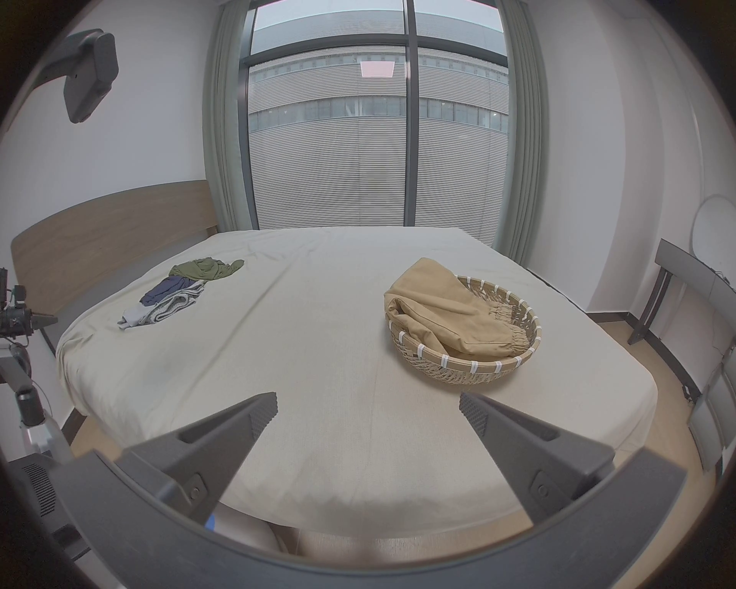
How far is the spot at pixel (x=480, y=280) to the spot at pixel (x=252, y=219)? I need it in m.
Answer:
Approximately 1.801 m.
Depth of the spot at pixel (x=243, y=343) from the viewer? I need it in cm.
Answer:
Approximately 35.6 cm.
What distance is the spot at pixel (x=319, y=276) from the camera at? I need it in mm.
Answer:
Approximately 618 mm.
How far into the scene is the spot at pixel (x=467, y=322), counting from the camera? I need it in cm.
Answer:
Approximately 27.8 cm.
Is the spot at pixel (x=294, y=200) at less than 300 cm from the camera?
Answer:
Yes.
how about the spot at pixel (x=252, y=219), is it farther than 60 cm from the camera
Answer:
Yes.
